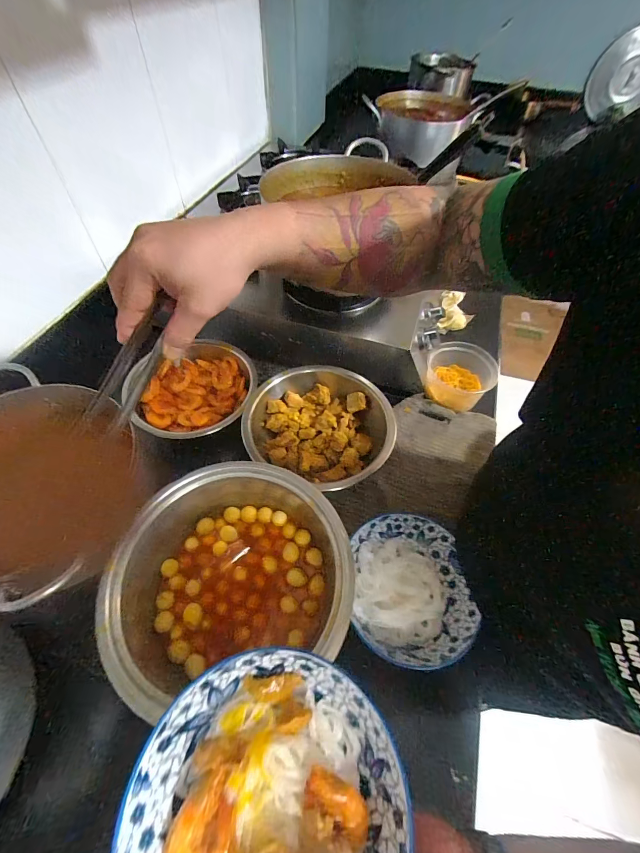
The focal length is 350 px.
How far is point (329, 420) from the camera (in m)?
0.554
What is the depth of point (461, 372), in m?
0.639
